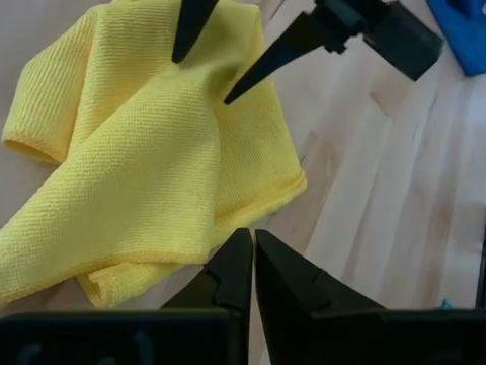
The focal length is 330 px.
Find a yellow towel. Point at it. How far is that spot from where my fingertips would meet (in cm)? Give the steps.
Where the fingertips would meet: at (253, 243), depth ≈ 11.0 cm
Yellow towel: at (180, 167), depth ≈ 16.1 cm
Ahead = object depth - fingertip depth = 16.1 - 11.0 = 5.1 cm
Right of the fingertips ≈ -3.1 cm
Down from the fingertips ≈ -2.8 cm
Total distance = √(ahead² + right² + down²) = √(5.1² + (-3.1)² + (-2.8)²) = 6.6 cm
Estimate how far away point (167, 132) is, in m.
0.152
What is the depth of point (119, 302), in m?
0.150
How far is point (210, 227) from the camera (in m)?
0.163
